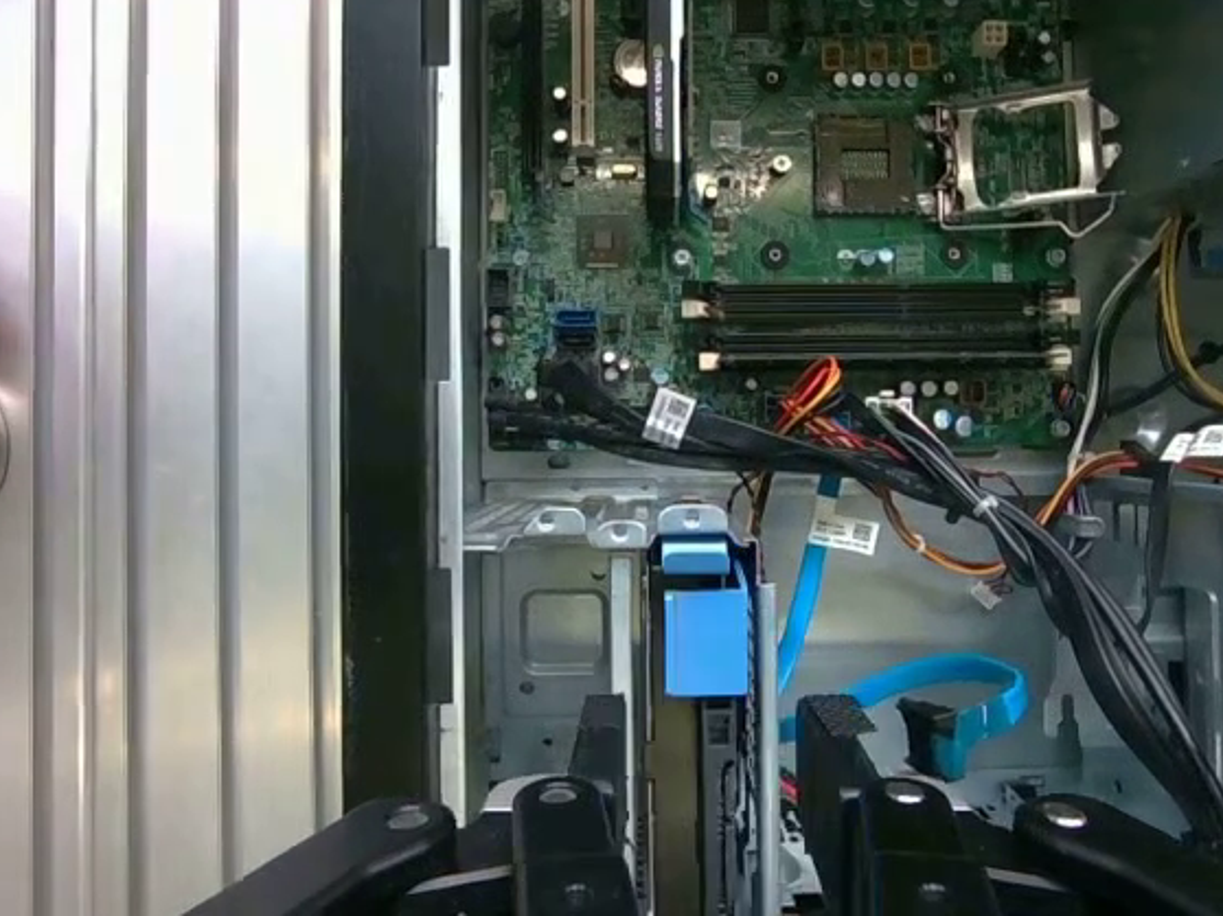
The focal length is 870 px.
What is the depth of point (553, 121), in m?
0.360
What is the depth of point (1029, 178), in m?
0.362
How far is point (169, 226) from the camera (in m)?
0.378
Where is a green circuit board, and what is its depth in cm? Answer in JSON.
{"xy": [573, 242], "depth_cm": 36.2}
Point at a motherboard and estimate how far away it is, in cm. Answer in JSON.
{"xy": [735, 51], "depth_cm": 36.7}
